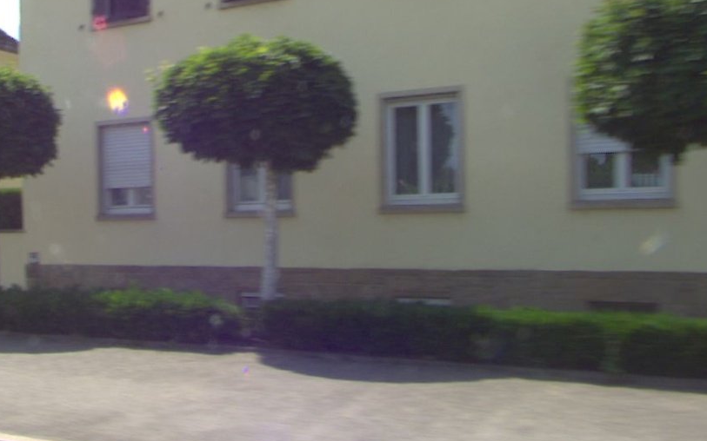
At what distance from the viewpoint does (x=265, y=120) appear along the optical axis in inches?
379

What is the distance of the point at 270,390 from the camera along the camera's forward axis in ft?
24.6

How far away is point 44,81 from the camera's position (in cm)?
1451

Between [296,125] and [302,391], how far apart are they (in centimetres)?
334

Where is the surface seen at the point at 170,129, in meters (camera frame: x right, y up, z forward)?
(-2.18, 1.05, 10.07)

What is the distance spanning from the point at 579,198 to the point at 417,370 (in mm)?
4131

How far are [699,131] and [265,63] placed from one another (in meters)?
4.52

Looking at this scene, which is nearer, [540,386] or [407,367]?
[540,386]

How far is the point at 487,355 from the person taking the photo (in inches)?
335

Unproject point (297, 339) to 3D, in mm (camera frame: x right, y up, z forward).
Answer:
(-600, -1225, 9106)

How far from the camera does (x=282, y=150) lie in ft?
32.3

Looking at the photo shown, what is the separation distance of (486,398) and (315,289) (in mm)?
5674

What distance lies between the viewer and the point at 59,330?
10212 mm

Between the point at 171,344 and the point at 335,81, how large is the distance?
3528 mm

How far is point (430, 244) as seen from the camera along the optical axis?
1221cm

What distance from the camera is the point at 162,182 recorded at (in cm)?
1368

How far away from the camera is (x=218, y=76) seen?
9885 mm

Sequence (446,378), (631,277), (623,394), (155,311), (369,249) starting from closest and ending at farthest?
(623,394) < (446,378) < (155,311) < (631,277) < (369,249)

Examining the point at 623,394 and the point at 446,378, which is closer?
the point at 623,394

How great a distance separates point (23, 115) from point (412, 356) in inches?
255

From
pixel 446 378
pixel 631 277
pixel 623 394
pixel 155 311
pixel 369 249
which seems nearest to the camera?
pixel 623 394

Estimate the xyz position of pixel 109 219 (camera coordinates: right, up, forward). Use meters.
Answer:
(-4.11, 0.03, 13.97)

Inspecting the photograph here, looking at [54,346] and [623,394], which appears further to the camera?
[54,346]
